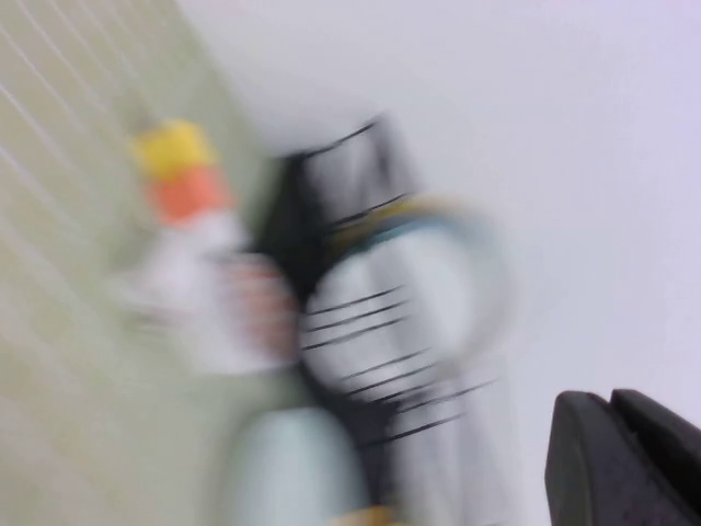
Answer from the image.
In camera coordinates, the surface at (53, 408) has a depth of 33 cm.
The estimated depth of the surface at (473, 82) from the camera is 75 cm.
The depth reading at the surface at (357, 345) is 69 cm.
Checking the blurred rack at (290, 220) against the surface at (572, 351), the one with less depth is the blurred rack at (290, 220).
